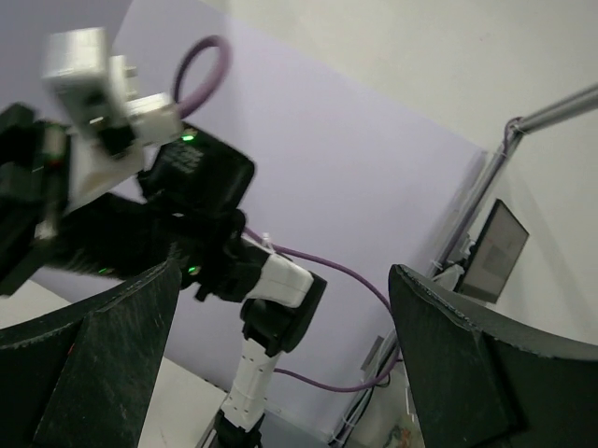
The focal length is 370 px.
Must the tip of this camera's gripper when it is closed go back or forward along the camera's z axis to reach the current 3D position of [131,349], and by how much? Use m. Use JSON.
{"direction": "back", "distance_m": 0.042}

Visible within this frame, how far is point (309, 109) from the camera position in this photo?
96.5 centimetres

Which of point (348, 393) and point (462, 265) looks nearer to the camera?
point (462, 265)

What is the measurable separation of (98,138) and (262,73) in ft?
2.89

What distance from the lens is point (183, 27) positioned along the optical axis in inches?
38.20

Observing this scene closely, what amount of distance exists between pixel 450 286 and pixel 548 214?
18.53 inches

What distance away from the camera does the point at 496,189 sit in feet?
3.27

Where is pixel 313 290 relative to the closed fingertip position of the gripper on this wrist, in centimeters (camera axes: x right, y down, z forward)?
(2.8, 7.4, 37.3)

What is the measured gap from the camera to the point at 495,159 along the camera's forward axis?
34.25 inches

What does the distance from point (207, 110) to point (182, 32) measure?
0.22m

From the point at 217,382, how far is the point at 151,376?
96.7 cm

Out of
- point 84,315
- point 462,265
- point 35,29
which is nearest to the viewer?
point 84,315

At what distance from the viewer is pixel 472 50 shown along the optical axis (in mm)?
988

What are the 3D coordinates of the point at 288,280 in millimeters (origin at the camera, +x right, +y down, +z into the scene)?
(-12, 68, 463)

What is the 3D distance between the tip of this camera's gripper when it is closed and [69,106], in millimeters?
111

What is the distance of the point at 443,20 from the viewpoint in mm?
990

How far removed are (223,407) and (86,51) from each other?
64.3 centimetres

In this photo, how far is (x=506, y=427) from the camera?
0.07 m

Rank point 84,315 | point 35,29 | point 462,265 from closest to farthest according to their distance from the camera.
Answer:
1. point 84,315
2. point 462,265
3. point 35,29

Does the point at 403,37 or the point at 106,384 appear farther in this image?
the point at 403,37

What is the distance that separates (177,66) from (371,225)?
2.190 feet

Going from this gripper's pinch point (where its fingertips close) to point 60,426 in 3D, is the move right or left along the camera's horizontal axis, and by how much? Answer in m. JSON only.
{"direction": "left", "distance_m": 0.044}

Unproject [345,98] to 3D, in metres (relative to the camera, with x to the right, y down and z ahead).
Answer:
(0.126, -0.338, 0.963)

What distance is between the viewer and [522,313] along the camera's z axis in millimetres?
1004

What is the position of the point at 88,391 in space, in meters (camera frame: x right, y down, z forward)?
(-0.050, 0.039, 0.086)

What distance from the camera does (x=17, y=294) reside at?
0.90m
